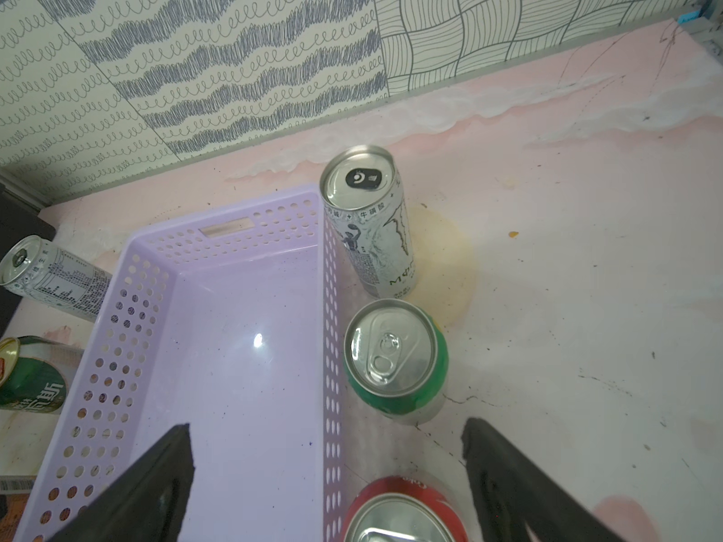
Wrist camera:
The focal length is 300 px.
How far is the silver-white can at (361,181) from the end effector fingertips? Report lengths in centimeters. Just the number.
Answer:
15.3
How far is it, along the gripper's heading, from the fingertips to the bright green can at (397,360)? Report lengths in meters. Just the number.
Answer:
0.072
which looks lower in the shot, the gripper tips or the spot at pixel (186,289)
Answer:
the gripper tips
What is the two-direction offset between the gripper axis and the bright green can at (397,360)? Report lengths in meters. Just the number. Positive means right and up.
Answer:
[0.040, -0.036]
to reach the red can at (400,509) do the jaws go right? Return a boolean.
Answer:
true
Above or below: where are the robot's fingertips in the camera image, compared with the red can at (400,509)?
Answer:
above
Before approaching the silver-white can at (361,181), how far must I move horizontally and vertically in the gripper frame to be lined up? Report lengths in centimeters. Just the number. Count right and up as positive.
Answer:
[2.2, 4.3]
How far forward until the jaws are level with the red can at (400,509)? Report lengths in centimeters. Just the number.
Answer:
1.9
